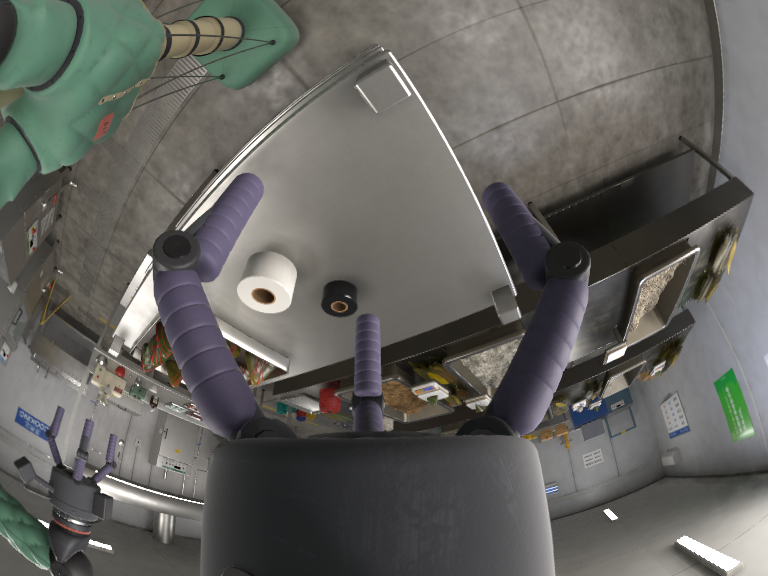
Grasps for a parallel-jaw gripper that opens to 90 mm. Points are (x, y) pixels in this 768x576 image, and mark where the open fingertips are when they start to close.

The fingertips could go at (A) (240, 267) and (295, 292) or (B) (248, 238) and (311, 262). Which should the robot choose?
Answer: A

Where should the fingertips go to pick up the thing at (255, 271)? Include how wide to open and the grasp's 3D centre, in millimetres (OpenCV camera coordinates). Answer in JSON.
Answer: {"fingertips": [[239, 270], [297, 288]], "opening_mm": 90, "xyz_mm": [-166, -13, 396]}

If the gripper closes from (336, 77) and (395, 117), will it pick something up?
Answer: Yes

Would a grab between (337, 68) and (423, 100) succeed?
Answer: Yes

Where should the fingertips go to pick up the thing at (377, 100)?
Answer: [[354, 99], [410, 69]]

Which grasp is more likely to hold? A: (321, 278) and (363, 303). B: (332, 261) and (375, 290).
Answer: A

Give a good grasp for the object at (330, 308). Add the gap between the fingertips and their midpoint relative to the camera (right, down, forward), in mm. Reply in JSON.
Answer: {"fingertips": [[316, 292], [364, 296]], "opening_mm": 75, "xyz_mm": [-68, 10, 445]}

